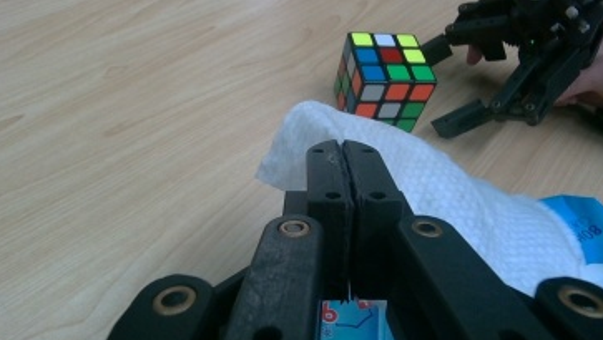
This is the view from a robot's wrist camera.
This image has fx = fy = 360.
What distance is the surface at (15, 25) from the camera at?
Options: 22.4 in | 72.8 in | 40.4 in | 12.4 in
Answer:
12.4 in
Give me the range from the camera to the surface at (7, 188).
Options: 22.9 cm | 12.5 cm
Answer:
22.9 cm
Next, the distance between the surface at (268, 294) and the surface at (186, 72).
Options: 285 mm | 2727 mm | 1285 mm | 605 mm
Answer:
285 mm
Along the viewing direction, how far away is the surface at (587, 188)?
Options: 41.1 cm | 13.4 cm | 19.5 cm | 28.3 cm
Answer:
28.3 cm
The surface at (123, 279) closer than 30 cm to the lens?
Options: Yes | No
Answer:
Yes
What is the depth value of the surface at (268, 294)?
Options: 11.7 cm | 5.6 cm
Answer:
5.6 cm
